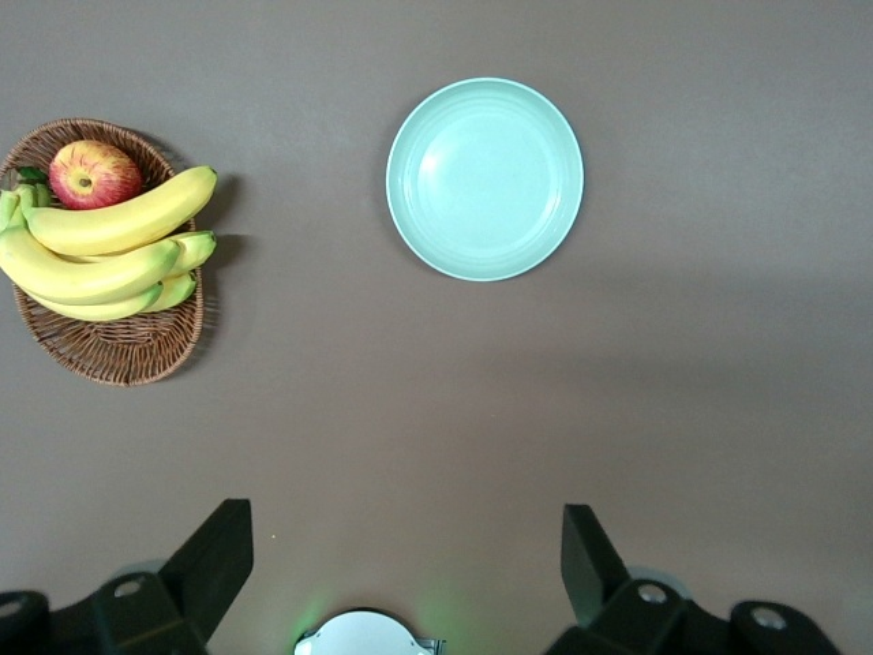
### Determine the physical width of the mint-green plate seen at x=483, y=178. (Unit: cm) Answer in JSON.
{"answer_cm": 19.9}

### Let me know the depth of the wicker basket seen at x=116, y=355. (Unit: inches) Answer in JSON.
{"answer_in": 23.5}

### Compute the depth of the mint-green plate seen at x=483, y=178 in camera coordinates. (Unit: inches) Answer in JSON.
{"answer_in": 21.7}

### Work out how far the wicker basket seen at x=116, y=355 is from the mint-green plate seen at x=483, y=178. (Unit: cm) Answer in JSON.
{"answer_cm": 45.5}

